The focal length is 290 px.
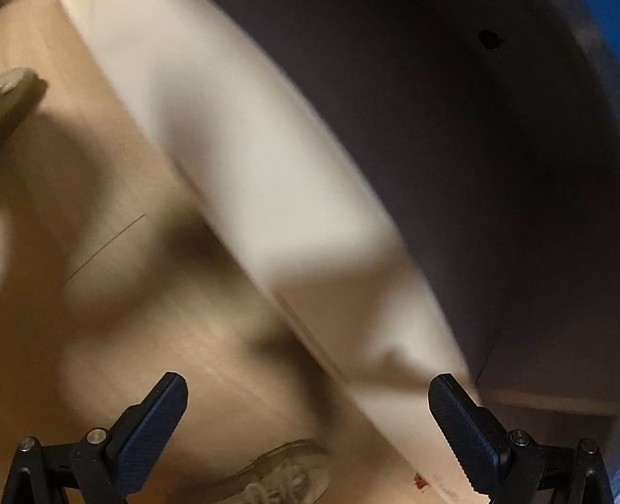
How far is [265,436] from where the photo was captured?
0.334 m

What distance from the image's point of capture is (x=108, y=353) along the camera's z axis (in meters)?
0.255

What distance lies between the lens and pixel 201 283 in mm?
327

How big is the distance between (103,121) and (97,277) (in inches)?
8.09

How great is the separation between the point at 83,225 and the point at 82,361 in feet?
0.512

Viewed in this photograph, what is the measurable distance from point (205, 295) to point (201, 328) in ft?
0.128

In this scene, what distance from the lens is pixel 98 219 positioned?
0.891 ft

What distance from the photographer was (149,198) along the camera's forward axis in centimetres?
30.7

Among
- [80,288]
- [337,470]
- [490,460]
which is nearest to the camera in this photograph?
[490,460]

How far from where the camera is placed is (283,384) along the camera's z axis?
0.359 m

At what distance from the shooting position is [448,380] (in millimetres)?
95

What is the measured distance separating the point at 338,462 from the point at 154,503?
30.0cm

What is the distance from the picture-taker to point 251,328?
0.349 metres

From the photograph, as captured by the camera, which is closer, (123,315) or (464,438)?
(464,438)

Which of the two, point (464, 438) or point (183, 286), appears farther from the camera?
point (183, 286)

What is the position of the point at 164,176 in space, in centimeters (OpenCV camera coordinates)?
(-17.8, -9.8, 32.0)

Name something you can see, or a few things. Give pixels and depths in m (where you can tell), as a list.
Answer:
- pale shoe [262,487]
- wooden floor [88,337]: 0.245 m

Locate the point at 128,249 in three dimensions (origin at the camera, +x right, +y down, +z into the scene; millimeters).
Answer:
(-207, -8, 287)
